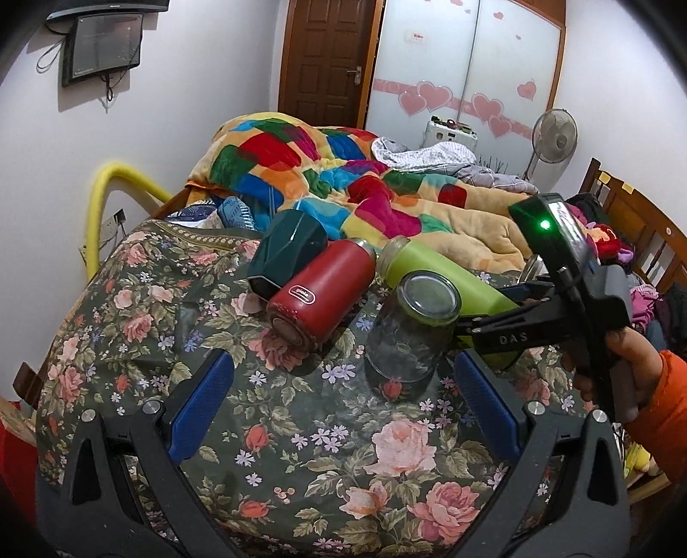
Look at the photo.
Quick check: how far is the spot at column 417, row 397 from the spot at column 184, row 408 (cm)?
Around 20.1 centimetres
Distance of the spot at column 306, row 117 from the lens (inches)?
Around 93.9 inches
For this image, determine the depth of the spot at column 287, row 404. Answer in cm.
Around 20.2 centimetres
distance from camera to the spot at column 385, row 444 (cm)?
Around 18.3 centimetres
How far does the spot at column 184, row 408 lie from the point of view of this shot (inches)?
Around 2.7 inches
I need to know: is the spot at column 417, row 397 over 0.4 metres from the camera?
No
